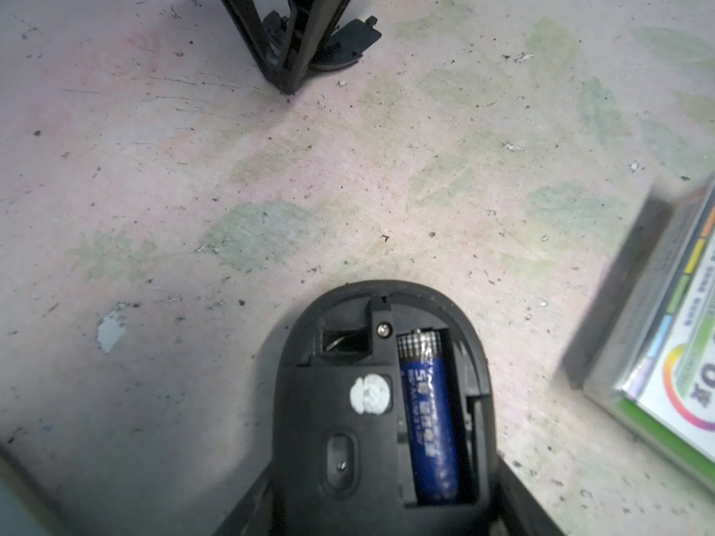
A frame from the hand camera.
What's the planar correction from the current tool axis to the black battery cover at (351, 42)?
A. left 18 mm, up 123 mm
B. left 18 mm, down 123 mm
A.
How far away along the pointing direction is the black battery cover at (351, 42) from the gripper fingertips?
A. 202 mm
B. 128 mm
B.
